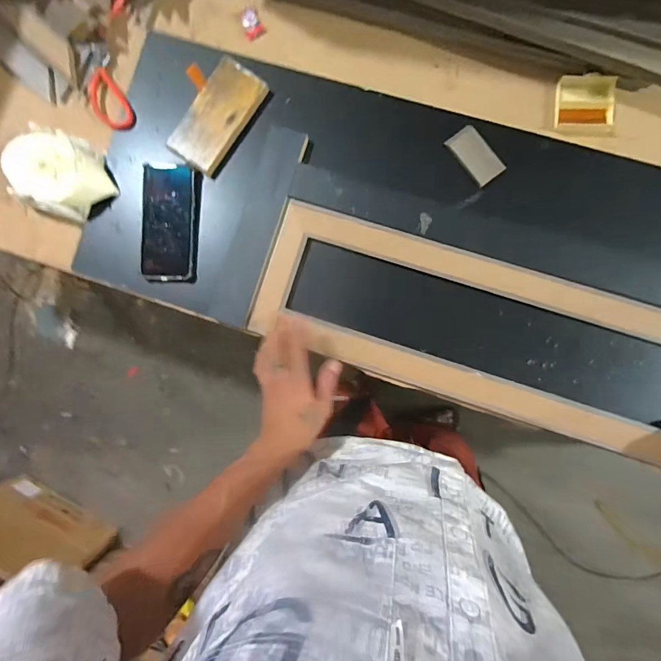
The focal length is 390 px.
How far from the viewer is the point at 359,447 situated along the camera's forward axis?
1.613 feet

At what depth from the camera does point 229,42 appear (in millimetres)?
567

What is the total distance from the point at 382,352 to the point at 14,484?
1.447 meters

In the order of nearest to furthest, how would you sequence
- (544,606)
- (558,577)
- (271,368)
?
(544,606), (271,368), (558,577)

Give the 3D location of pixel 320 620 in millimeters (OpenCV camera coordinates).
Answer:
(-5, 152, 204)

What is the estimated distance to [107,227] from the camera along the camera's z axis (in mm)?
574

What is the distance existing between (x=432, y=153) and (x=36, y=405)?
63.24 inches

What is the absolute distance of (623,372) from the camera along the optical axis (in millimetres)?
516

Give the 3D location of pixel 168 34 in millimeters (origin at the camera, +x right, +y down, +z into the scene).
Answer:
(-240, -439, 577)

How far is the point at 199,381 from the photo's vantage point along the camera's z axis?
145.7 cm

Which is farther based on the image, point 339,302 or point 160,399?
point 160,399

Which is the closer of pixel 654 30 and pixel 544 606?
pixel 544 606

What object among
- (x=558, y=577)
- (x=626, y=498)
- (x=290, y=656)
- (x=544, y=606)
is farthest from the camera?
(x=558, y=577)

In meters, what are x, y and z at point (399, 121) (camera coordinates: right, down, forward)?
(0.095, -0.287, 0.535)

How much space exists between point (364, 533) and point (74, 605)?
0.675 ft

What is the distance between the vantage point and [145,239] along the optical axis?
22.01 inches

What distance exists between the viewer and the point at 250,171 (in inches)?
21.91

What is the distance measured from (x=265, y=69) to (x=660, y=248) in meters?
0.650

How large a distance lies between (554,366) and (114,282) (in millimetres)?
633

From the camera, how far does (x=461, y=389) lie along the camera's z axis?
0.525 metres

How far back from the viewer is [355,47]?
1.823 ft

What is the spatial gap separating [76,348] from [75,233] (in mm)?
1018

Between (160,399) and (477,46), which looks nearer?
(477,46)
